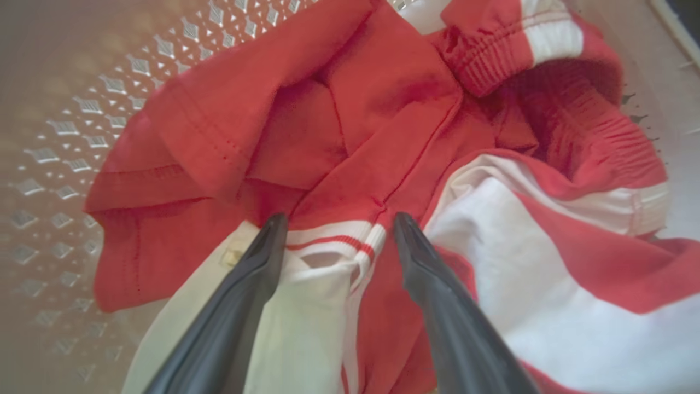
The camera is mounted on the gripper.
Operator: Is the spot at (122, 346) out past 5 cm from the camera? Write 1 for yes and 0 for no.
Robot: 1
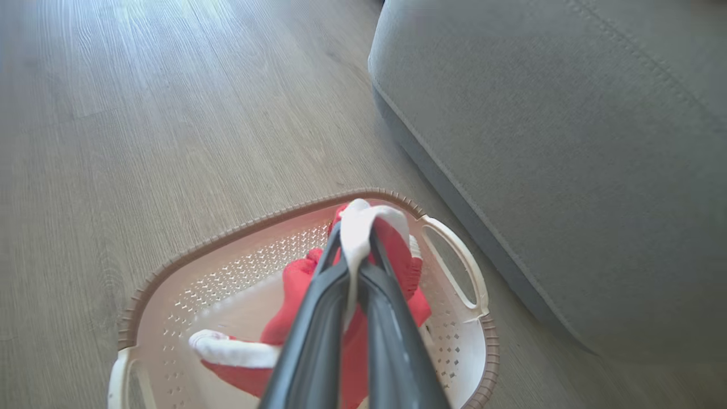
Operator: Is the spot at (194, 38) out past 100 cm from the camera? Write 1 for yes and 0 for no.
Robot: 0
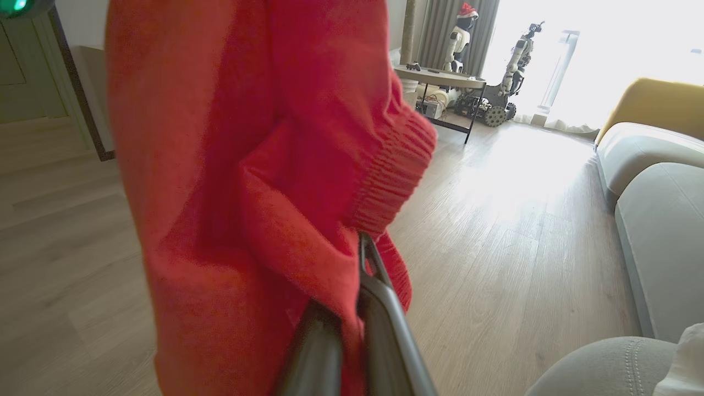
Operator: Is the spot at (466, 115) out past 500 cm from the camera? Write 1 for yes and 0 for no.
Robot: 0
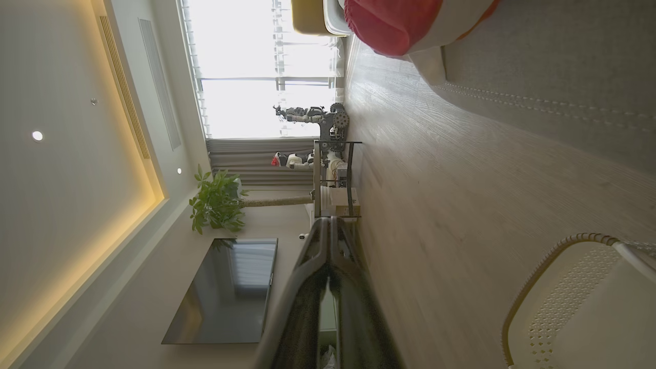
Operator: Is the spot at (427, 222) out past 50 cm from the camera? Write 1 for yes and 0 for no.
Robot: 1
